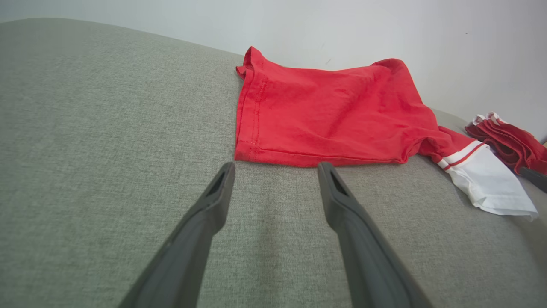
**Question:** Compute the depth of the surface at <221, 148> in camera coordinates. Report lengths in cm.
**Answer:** 17.5 centimeters

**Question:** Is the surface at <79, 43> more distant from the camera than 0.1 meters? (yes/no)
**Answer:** yes

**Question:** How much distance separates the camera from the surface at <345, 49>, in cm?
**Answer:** 56.2 centimeters

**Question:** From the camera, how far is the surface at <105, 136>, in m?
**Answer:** 0.150 meters

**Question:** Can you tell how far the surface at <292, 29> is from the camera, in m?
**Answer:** 0.515 meters

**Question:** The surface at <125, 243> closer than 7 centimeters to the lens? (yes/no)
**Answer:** no

